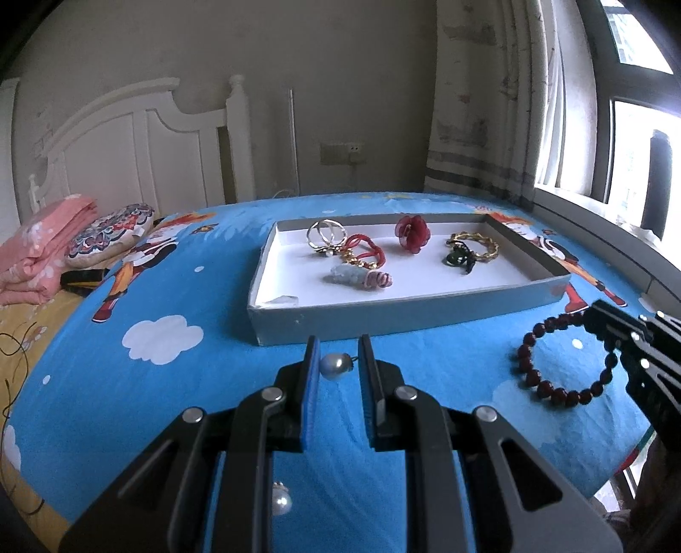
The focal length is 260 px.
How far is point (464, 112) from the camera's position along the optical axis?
0.596 metres

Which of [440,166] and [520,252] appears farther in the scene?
[440,166]

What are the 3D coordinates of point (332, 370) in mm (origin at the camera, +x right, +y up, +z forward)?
(-3, -42, 118)

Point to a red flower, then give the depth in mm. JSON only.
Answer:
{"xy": [411, 229], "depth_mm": 279}

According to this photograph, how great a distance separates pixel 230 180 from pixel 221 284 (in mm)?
812

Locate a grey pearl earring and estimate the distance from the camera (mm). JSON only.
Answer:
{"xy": [334, 365], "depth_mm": 118}

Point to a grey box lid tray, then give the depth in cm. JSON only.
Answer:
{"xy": [383, 317], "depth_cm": 17.3}

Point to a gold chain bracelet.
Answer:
(478, 246)

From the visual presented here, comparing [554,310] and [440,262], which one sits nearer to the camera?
[554,310]

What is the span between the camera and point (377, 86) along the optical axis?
0.783m

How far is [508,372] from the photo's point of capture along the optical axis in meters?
0.144

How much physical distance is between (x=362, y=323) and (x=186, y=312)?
6.29 inches

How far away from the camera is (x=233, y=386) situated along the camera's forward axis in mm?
146

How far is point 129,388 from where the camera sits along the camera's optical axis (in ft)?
0.435

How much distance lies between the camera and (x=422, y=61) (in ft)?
2.360

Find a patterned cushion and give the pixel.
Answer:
(108,234)

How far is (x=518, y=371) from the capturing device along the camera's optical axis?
0.468 feet

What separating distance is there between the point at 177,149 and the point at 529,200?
3.824ft

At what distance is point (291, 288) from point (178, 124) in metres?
0.978

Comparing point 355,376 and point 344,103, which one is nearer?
point 355,376

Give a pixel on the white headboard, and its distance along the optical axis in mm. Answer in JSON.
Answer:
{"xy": [141, 141], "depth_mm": 728}

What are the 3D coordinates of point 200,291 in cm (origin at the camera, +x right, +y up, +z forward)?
(-14.1, -1.0, 24.0)

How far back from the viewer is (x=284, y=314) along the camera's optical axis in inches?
6.37
